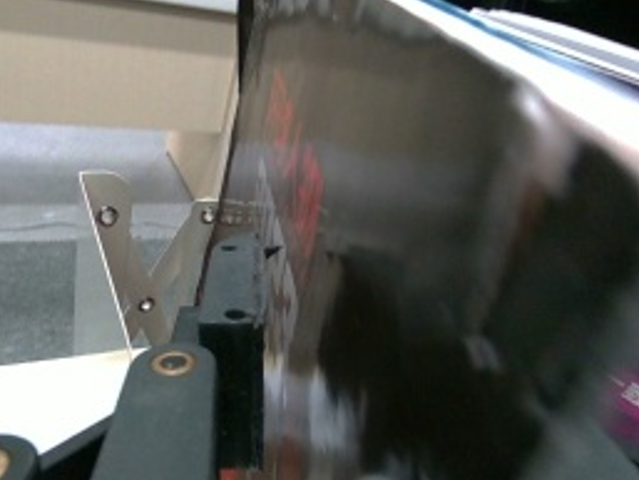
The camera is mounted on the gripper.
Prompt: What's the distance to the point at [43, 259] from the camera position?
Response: 139cm

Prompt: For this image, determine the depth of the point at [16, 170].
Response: 171cm

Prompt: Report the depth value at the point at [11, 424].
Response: 30cm

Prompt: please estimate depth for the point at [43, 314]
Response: 123cm

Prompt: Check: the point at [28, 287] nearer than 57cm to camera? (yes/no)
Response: no

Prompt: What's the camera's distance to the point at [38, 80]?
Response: 125cm

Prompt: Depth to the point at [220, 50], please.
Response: 143cm

